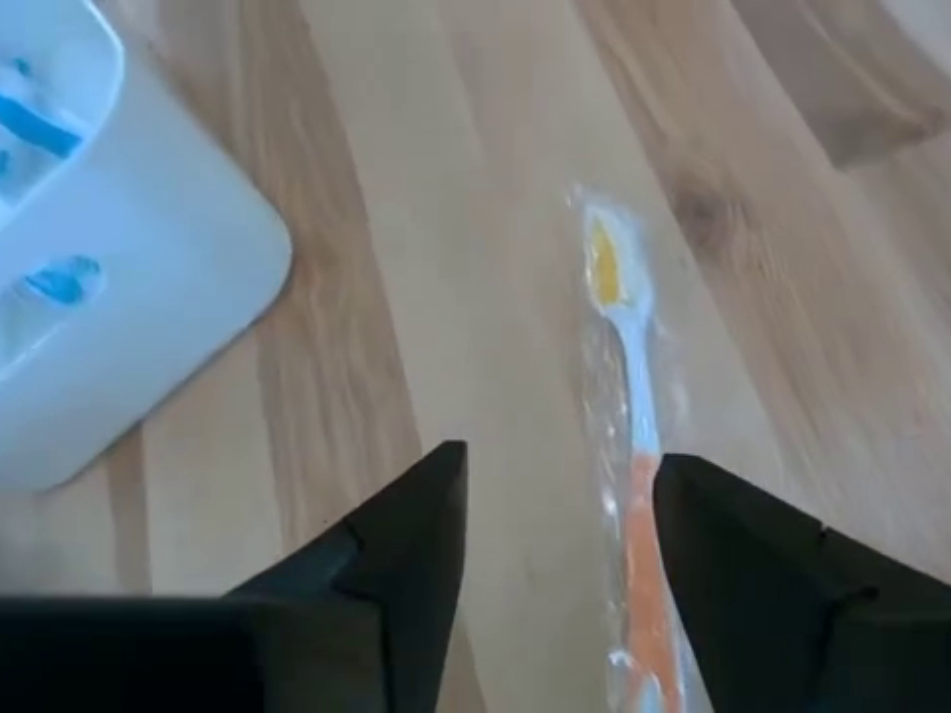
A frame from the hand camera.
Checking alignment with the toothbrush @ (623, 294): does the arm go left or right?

right

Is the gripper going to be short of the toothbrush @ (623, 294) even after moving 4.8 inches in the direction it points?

nope

